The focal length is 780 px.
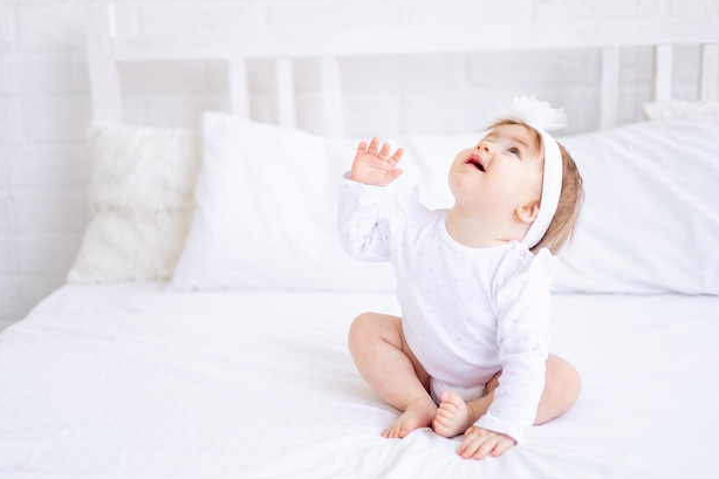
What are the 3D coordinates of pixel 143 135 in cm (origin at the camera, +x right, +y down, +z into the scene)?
(-44, -21, 159)

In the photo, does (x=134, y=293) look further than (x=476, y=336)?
Yes

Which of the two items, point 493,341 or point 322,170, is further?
point 322,170

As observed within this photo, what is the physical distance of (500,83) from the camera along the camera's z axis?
5.58 feet

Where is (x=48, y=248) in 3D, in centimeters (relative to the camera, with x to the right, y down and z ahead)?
(-77, 2, 193)

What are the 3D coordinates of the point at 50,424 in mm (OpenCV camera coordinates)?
(-383, 230, 969)

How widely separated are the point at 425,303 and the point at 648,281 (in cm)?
57

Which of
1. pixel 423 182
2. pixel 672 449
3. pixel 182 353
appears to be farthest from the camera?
pixel 423 182

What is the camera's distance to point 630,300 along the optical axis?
1.36m

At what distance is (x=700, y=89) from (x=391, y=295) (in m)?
0.75

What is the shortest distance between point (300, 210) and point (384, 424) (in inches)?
23.5

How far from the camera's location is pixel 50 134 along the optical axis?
1864mm

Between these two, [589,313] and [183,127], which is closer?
[589,313]

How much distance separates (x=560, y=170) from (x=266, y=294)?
2.26 ft

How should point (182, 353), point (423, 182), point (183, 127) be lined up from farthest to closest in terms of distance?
point (183, 127), point (423, 182), point (182, 353)

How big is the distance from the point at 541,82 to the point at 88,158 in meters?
1.05

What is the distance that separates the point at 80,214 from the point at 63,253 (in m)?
0.11

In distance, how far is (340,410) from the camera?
1.00 meters

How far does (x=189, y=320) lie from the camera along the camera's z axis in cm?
132

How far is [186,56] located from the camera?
1647mm

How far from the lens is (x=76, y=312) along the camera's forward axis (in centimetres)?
140

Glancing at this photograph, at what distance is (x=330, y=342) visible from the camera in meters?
1.22

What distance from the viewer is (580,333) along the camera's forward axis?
122 centimetres
